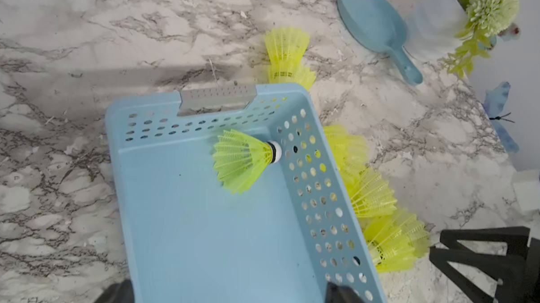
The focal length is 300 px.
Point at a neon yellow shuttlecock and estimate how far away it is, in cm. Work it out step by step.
Location: (244, 155)
Opposite edges: (221, 135), (260, 175)
Apparent size = sqrt((260 - 221)**2 + (175 - 135)**2) = 56 px
Actual size ~ 5.8 cm
Depth = focal length * actual size / apparent size = 300 * 5.8 / 56 = 31.1 cm
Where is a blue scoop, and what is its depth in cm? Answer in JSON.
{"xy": [373, 21], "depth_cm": 56.8}
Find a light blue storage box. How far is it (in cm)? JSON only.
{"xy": [233, 261], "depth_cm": 31.3}
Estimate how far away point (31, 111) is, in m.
0.292
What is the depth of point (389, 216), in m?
0.358
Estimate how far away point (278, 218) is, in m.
0.348
